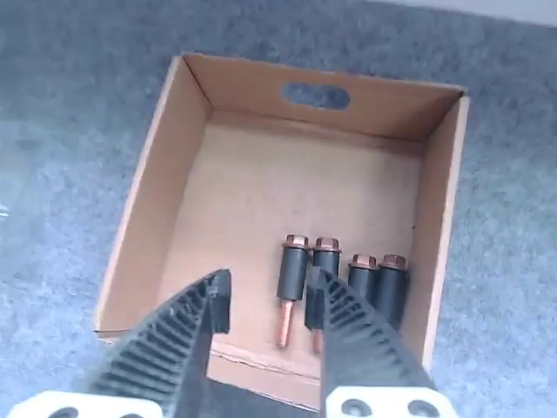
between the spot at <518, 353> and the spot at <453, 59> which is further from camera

The spot at <453, 59>

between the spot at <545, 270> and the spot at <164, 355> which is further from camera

The spot at <545, 270>

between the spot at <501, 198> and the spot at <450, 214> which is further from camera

The spot at <501, 198>

